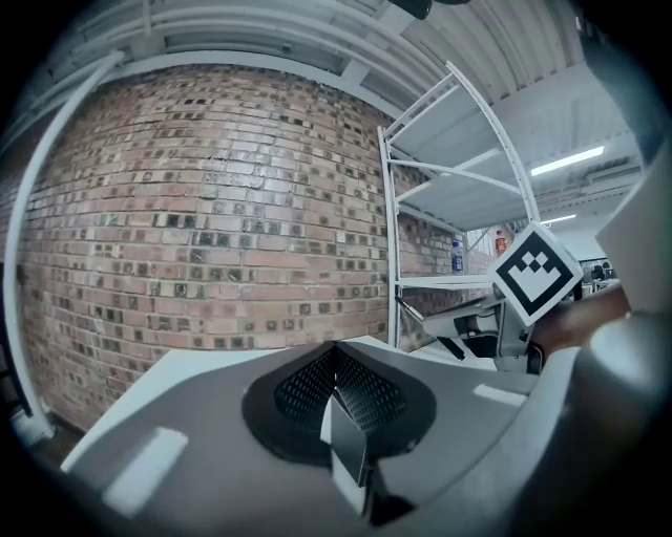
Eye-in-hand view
**Is point <455, 162> at less than 1900 mm from the camera?**
Yes

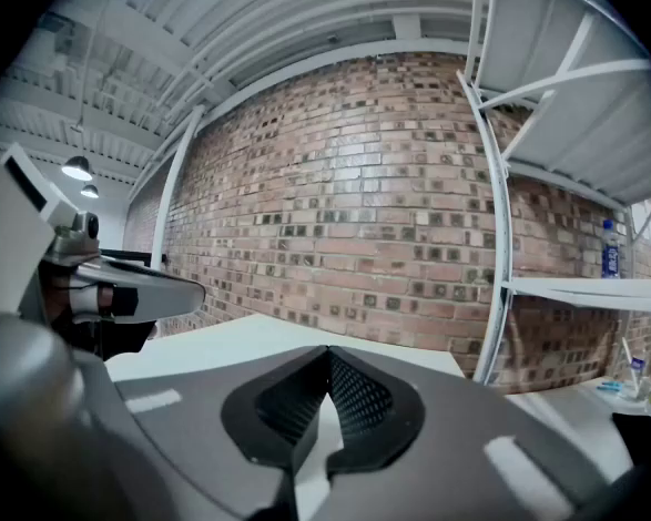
**Is point <414, 139> at less than 350 mm from the camera?**
No

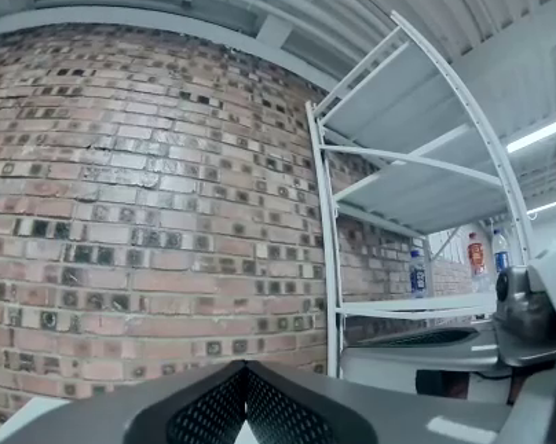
**Is point <343, 252> at less than 2300 mm from the camera?**
Yes

